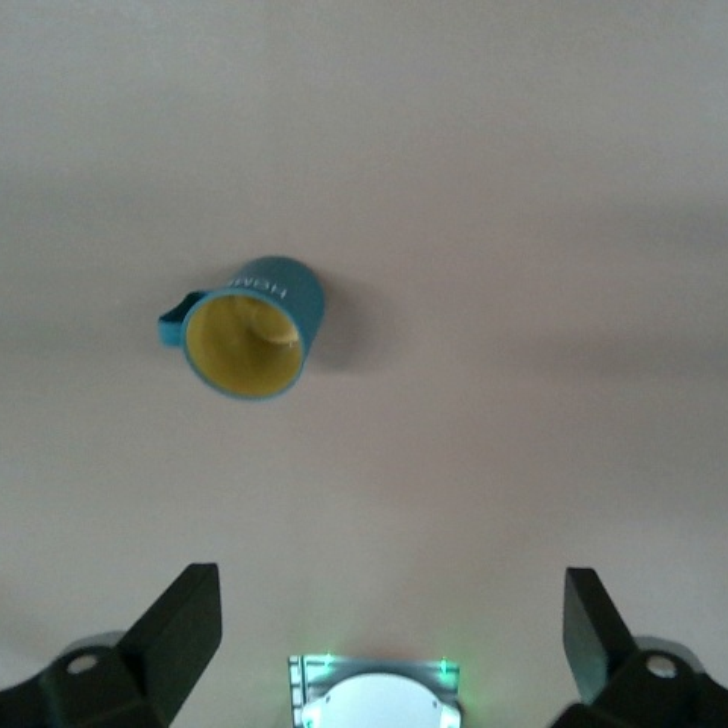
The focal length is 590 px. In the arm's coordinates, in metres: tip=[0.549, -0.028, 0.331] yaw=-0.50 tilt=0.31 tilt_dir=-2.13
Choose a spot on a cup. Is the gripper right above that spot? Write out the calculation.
Cup: at (244, 334)
Going straight down, the gripper lands at: (423, 271)
Offset right in the image: about -0.146 m
Offset up in the image: about -0.046 m
Image right, in the arm's axes = (cos(yaw), sin(yaw)) = (cos(-0.50), sin(-0.50)) = (0.878, -0.479)
Image up, in the arm's axes = (-sin(yaw), cos(yaw)) = (0.479, 0.878)
Move = offset right * image right + offset up * image up = -0.146 * (0.878, -0.479) + (-0.046) * (0.479, 0.878) = (-0.150, 0.030) m
Target = tip + move = (0.549, -0.028) + (-0.150, 0.030) = (0.399, 0.002) m
Length of the move = sqrt((-0.150)^2 + 0.030^2) = 0.153 m
Lined up (within 0.02 m)? 0.153 >= 0.02, so no
